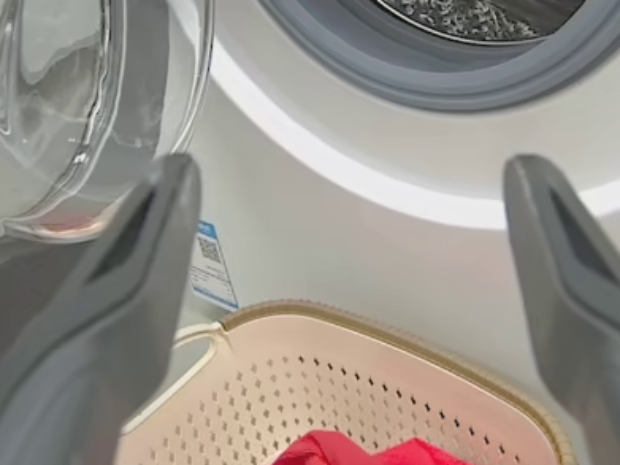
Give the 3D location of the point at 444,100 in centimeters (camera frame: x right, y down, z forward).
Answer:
(8.8, -8.8, 51.6)

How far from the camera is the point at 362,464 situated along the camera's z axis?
1.769 feet

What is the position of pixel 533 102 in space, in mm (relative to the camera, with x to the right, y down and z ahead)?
(136, -80, 477)

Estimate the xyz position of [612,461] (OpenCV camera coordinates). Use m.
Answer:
(0.027, 0.021, 0.075)

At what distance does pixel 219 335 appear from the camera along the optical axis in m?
0.634

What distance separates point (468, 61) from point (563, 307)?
1.454ft

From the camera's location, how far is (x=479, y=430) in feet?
1.856

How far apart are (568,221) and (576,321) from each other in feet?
0.048

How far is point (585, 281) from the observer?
85 mm

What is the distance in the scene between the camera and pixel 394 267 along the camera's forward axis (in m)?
0.621

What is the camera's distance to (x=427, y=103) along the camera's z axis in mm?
527

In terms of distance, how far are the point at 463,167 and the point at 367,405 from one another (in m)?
0.215

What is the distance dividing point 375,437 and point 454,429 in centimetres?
9.4

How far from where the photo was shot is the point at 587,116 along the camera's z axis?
0.457m

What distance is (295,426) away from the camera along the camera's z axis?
0.699 meters

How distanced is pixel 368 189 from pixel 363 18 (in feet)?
0.429

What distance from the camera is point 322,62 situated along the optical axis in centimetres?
56.9
